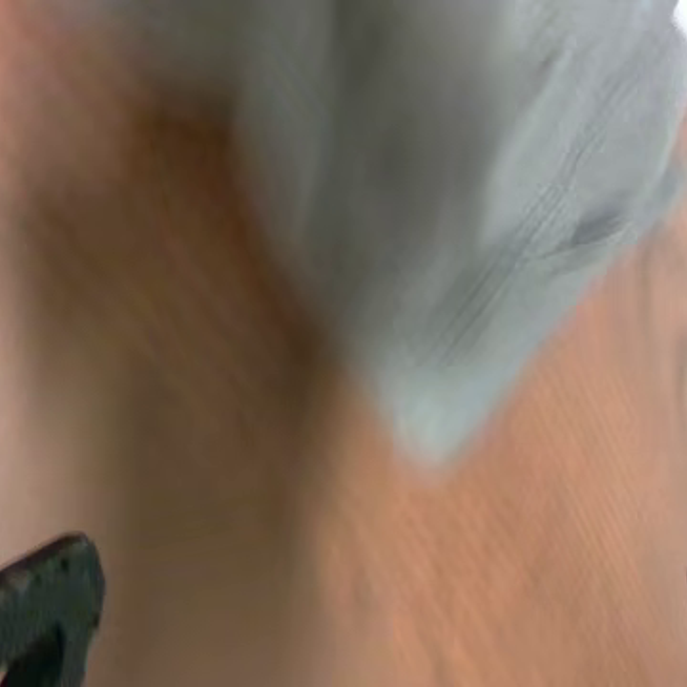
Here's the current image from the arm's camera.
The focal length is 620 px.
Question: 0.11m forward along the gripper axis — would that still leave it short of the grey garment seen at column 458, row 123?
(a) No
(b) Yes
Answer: (b)

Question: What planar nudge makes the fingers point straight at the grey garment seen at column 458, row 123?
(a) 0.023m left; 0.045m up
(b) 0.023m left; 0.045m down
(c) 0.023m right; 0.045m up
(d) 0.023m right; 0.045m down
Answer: (c)

